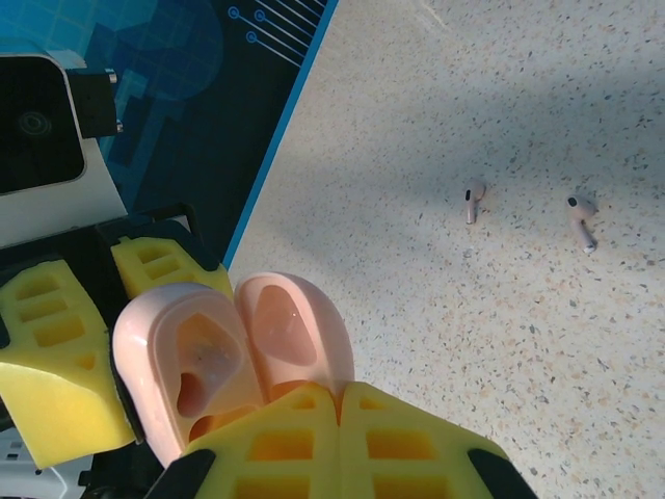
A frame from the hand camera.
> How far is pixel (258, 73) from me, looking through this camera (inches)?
27.4 in
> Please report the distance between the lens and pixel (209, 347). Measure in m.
0.083 m
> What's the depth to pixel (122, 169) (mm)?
648 mm
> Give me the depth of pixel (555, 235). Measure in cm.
23.9 cm
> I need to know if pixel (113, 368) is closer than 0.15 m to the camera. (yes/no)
Yes
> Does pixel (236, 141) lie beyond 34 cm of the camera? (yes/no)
Yes
